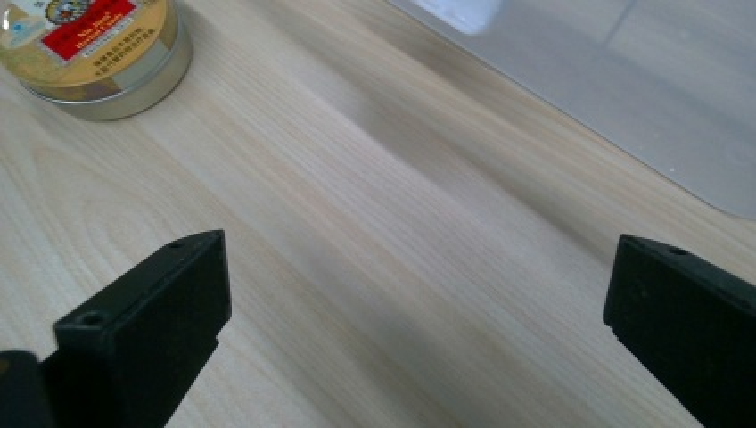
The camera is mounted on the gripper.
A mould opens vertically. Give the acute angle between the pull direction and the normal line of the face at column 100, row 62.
1 deg
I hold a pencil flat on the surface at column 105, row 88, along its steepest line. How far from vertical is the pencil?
7 deg
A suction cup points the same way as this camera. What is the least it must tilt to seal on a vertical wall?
70 deg
